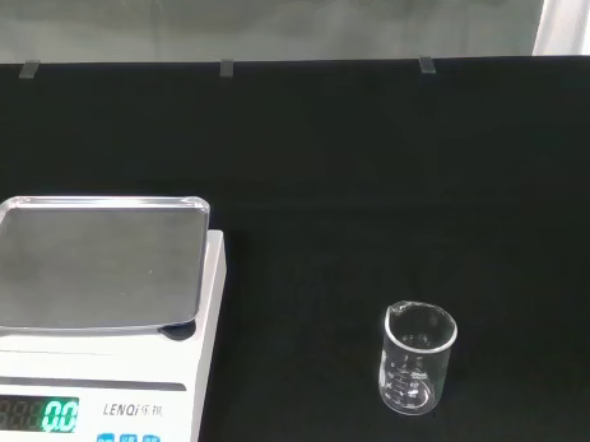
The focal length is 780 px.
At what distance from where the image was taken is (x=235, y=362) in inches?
25.38

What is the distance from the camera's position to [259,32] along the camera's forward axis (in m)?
1.069

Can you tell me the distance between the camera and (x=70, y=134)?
91.2 cm

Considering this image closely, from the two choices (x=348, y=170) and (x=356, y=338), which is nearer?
(x=356, y=338)

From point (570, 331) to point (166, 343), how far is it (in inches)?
13.63

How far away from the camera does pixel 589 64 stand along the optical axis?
1050 millimetres

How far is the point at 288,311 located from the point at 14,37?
0.635 metres

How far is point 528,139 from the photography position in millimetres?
911

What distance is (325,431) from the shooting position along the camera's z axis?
0.593 metres

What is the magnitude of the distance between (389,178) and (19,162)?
0.409 m

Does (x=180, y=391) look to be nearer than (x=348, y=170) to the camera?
Yes

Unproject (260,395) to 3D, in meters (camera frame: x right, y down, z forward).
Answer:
(-0.028, 0.140, 0.619)

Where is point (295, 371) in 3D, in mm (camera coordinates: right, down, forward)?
(0, 124, 638)

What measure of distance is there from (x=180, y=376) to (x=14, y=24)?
0.695 m

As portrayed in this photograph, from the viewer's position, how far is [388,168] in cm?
86.4

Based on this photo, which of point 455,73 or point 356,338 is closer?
point 356,338

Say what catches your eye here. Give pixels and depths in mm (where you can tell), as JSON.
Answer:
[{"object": "beaker", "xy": [417, 358]}, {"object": "scale", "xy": [84, 339], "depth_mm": 584}]

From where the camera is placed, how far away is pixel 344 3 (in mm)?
1046
